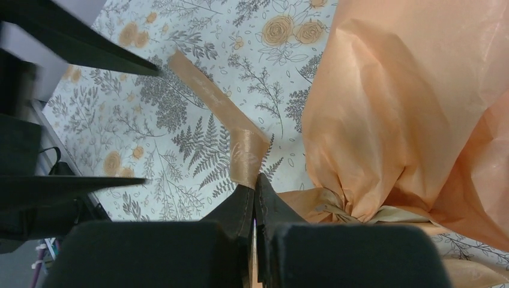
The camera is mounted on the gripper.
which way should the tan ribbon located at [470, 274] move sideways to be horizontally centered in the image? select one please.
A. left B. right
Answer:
A
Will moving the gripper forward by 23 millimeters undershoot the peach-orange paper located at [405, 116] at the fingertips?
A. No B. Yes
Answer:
B
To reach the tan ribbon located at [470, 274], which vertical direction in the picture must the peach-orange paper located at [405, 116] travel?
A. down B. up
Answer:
A
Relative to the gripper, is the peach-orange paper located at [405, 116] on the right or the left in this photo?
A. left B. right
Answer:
B
